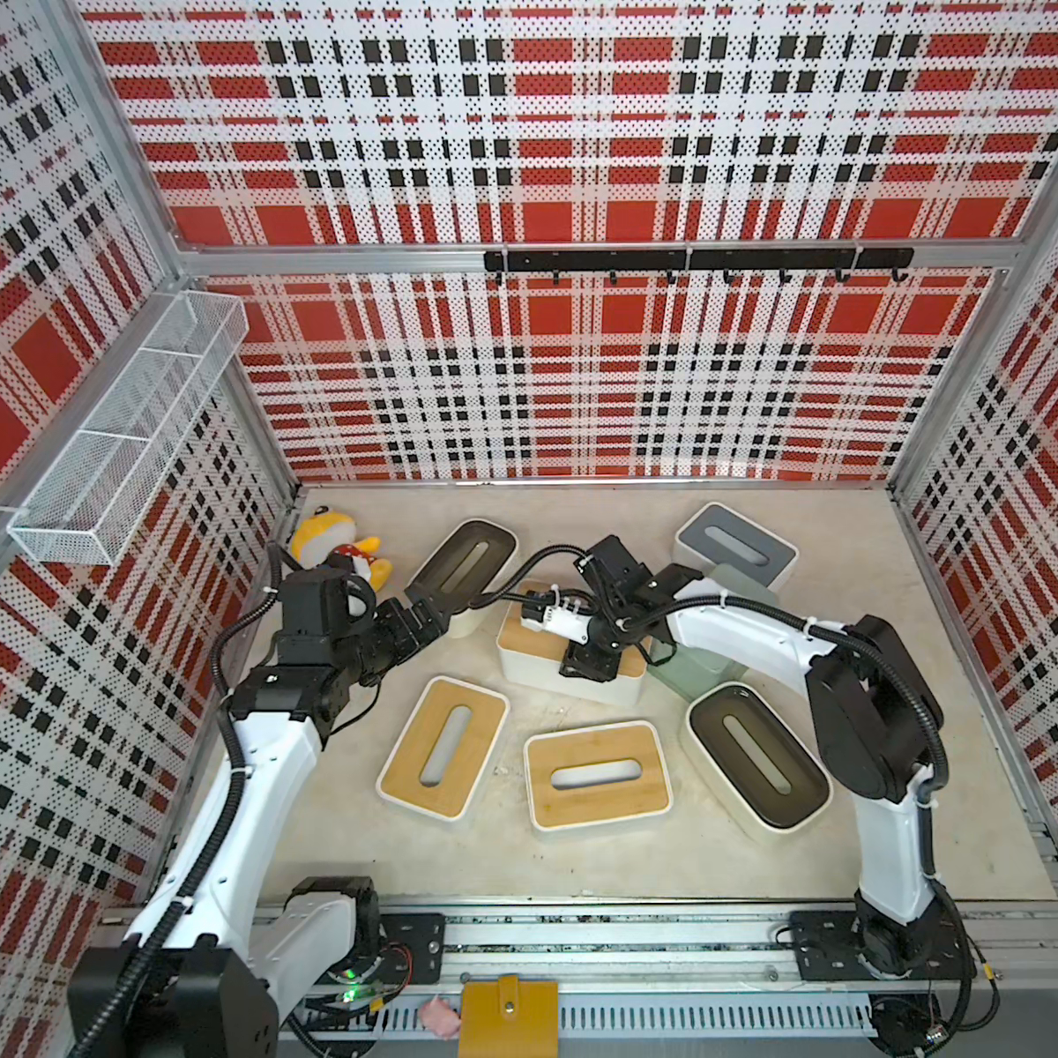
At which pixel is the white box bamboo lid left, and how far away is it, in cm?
(437, 765), 88.6 cm
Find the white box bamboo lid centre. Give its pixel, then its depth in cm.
(619, 771), 86.2 cm
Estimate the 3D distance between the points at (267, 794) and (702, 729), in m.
0.551
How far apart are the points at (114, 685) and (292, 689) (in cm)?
41.7
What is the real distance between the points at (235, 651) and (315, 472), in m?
0.376
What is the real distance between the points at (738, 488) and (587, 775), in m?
0.693
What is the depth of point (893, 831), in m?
0.569
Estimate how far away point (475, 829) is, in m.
0.830
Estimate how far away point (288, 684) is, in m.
0.558
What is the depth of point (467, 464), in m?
1.268
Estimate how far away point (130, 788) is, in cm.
83.0
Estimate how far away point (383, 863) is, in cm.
82.3
